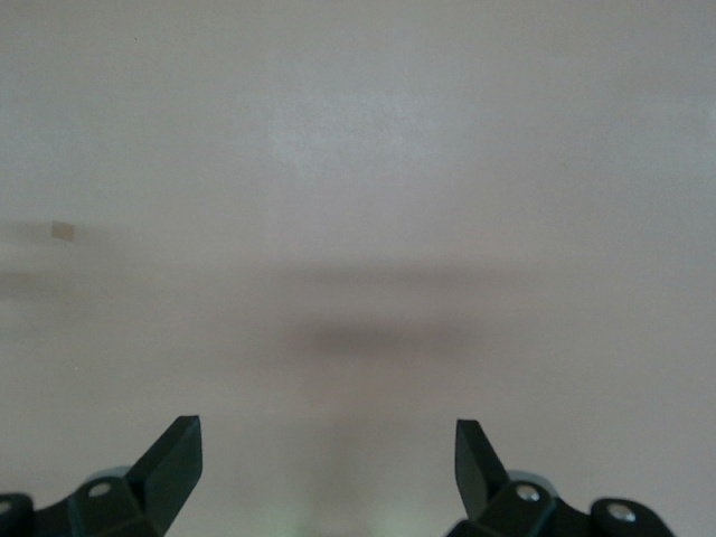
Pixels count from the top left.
Point (542, 313) is at a depth of 58.4 centimetres.
Point (105, 79) lies at roughly 53.2 centimetres from the camera.
Point (638, 34) has a depth from the camera of 51.8 centimetres.
The actual distance between point (638, 34) and point (542, 313) is close to 36.2 centimetres.
The depth of point (510, 468) is 62.7 centimetres.
Point (510, 468) lies at a distance from point (151, 220) of about 60.9 centimetres.
